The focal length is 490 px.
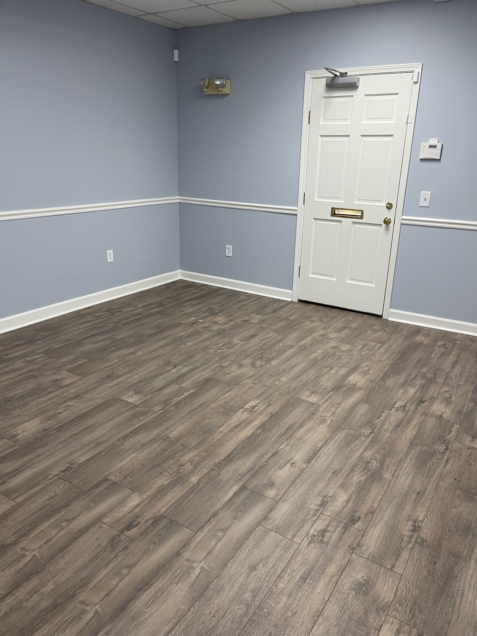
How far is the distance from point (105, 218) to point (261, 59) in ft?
6.71

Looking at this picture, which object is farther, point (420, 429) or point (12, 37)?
point (12, 37)

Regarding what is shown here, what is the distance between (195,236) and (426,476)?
3.76 m

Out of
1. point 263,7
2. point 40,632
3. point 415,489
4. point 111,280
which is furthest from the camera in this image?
point 111,280

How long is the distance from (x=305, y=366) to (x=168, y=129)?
10.2 feet

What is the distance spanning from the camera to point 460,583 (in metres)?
1.70

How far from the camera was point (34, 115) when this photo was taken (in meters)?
3.75

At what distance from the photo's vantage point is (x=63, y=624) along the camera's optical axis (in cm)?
151

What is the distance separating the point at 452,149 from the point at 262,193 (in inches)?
68.5

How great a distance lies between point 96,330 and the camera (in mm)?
3969

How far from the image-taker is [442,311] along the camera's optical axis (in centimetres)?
411

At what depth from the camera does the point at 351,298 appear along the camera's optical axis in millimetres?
4543

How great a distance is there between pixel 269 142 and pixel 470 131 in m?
1.74

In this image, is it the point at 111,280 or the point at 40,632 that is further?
the point at 111,280

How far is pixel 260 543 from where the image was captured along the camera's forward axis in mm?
1856

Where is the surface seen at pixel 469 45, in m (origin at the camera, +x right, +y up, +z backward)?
(1.68, 1.98, -3.54)

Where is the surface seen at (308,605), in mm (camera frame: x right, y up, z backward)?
(230, -946, -1607)

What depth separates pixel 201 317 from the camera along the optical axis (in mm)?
4336

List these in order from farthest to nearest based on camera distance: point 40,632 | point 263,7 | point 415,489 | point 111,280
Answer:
point 111,280 → point 263,7 → point 415,489 → point 40,632

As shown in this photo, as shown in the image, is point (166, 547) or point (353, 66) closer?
point (166, 547)

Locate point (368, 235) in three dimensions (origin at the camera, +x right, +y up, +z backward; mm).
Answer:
(1151, 729, -4309)

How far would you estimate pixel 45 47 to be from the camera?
3.74 m

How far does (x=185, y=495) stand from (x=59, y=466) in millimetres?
627
